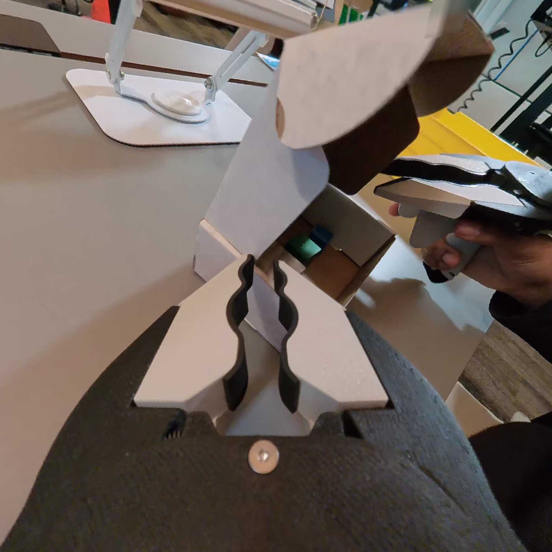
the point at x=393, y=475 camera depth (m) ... 0.05
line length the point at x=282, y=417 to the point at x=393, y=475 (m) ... 0.13
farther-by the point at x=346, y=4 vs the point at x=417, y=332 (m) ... 1.77
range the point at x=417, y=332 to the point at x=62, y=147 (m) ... 0.39
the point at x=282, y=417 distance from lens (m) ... 0.16
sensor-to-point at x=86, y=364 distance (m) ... 0.14
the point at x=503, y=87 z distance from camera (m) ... 5.07
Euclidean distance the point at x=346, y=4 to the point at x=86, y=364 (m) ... 2.90
